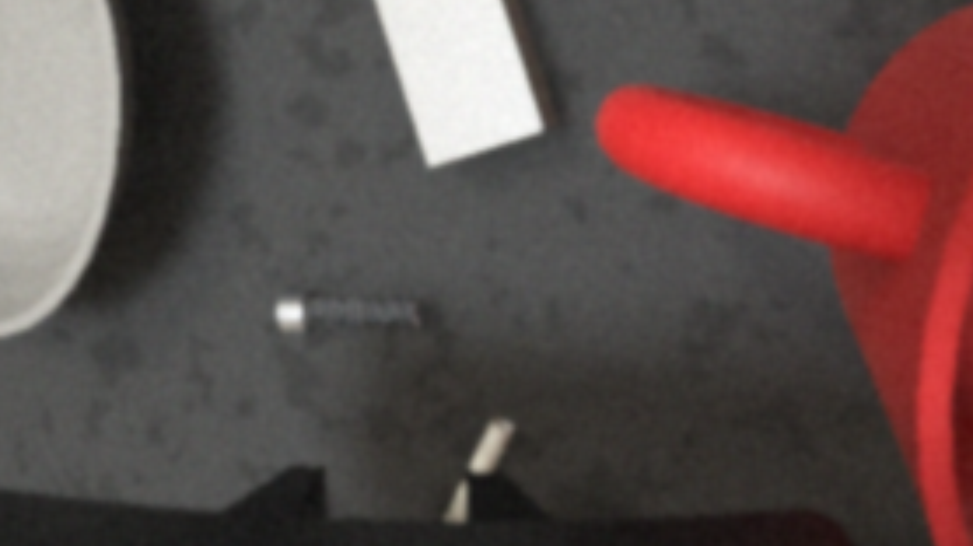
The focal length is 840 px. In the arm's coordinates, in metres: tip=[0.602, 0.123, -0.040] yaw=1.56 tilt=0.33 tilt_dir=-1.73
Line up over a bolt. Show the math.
Bolt: at (344, 309)
Spot straight below the gripper: (451, 427)
Error right in the picture ≈ -0.020 m
Error up in the picture ≈ 0.026 m
Picture right, in the arm's axes = (cos(yaw), sin(yaw)) = (cos(1.56), sin(1.56)) = (0.011, 1.000)
Picture up, in the arm's axes = (-sin(yaw), cos(yaw)) = (-1.000, 0.011)
Move = error right · picture right + error up · picture up = -0.020 · (0.011, 1.000) + 0.026 · (-1.000, 0.011) = (-0.026, -0.020) m
New position = tip + move = (0.602, 0.123) + (-0.026, -0.020) = (0.576, 0.103) m
Length of the move = √((-0.026)² + (-0.020)²) = 0.033 m
Already lined up (within 0.02 m)? 0.033 ≥ 0.02, so no
